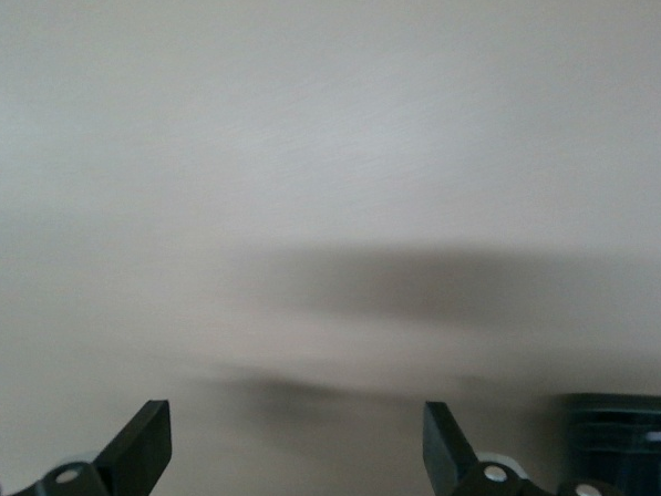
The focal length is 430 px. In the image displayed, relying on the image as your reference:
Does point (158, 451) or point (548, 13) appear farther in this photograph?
point (548, 13)

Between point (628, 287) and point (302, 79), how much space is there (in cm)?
16.3

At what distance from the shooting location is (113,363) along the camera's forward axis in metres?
0.218

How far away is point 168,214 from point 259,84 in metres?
0.074

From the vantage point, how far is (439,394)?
19.4 cm

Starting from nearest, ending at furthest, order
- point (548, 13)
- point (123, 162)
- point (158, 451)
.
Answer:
point (158, 451), point (548, 13), point (123, 162)

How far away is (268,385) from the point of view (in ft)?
0.677

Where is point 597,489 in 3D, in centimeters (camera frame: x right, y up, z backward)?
(5.9, -5.4, -9.5)

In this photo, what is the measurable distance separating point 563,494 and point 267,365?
0.136 m

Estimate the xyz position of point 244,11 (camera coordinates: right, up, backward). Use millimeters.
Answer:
(-38, 105, -189)

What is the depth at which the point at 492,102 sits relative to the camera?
0.178m

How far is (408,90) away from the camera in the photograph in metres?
0.182

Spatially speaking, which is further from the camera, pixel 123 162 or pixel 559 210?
pixel 123 162

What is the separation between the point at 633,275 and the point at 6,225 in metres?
0.298

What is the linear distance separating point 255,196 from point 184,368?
93 millimetres

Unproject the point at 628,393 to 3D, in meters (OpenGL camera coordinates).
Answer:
(0.126, -0.062, -0.181)

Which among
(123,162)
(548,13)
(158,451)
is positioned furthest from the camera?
(123,162)

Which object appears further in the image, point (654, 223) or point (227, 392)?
point (227, 392)

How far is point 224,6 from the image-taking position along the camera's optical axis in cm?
19.0

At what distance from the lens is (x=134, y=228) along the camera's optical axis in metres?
0.208

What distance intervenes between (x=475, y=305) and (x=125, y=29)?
204 mm

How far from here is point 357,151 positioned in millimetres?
188

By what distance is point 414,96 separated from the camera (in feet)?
0.597
